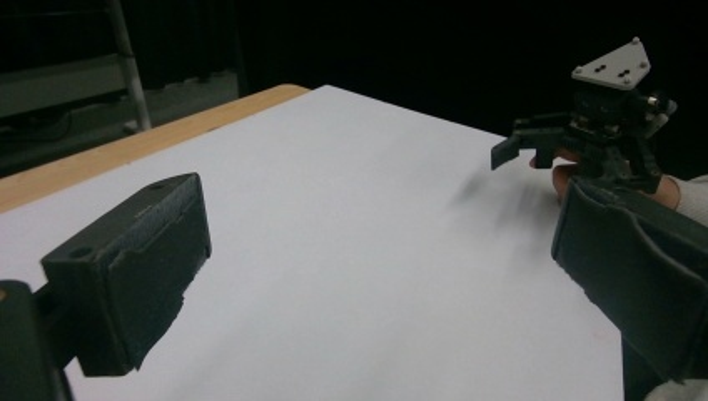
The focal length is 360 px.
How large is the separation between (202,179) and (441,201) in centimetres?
27.2

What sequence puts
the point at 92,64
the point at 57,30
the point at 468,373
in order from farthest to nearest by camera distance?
1. the point at 57,30
2. the point at 92,64
3. the point at 468,373

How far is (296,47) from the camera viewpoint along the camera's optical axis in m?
1.341

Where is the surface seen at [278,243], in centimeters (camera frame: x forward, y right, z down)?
(33.4, -7.0, 3.9)

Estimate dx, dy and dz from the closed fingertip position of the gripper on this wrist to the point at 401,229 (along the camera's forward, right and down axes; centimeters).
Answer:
(25.8, 3.8, 2.7)

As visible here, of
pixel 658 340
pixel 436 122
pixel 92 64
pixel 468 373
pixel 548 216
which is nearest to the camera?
pixel 658 340

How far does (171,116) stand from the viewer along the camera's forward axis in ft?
6.774

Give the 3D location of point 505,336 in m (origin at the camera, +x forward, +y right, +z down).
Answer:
(0.274, 0.115, 0.103)

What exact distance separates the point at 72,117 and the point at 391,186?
2195mm

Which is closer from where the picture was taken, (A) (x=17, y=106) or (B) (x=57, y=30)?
(A) (x=17, y=106)

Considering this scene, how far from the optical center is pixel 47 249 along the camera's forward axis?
0.981 feet

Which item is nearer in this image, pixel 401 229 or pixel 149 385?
pixel 149 385

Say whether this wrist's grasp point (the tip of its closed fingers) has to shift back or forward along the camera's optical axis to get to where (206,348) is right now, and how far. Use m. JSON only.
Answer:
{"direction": "forward", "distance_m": 0.130}

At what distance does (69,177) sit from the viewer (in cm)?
41.2

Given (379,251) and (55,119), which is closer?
(379,251)

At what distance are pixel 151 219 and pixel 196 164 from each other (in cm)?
39.2

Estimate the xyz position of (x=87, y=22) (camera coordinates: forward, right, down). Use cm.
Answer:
(178.3, -132.3, -88.4)

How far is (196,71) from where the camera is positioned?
2482 millimetres

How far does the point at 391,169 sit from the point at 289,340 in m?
0.269

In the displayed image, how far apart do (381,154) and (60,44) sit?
6.652ft

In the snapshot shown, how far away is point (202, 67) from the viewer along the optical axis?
2519 millimetres

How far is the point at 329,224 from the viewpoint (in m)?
0.364

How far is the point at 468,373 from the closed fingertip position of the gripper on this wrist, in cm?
19.1

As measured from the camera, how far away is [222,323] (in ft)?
0.851

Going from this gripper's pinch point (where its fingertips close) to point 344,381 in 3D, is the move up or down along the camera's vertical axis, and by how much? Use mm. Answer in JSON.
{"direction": "down", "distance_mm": 115}

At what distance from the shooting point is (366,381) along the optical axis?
9.24 inches

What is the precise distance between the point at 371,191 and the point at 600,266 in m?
0.349
